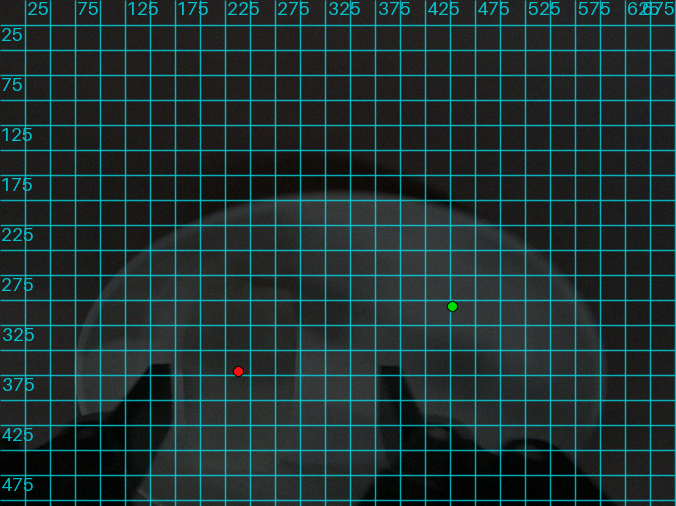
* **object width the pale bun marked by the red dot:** 3.6cm
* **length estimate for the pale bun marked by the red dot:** 6.7cm
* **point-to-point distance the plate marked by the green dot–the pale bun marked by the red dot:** 8.3cm
